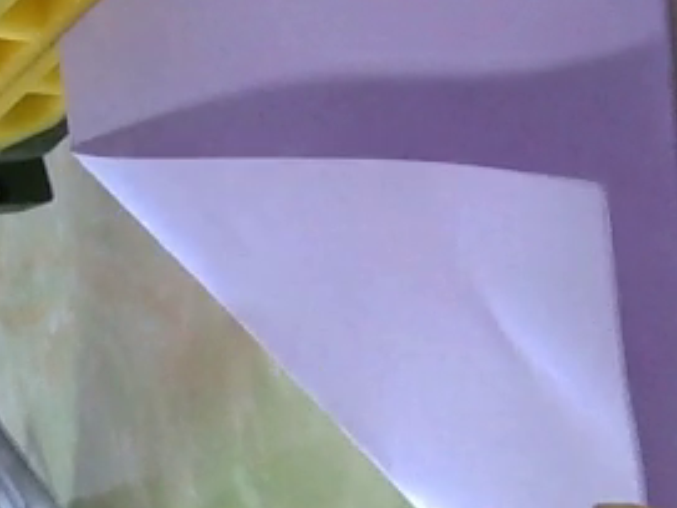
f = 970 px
From the viewpoint of this photo, pixel (471,322) is 6 inches away.
The depth of pixel (660,93) is 5 inches.
The range from the camera to pixel (215,382) is 11 inches.
The camera sees pixel (3,33) at a depth of 6 inches.
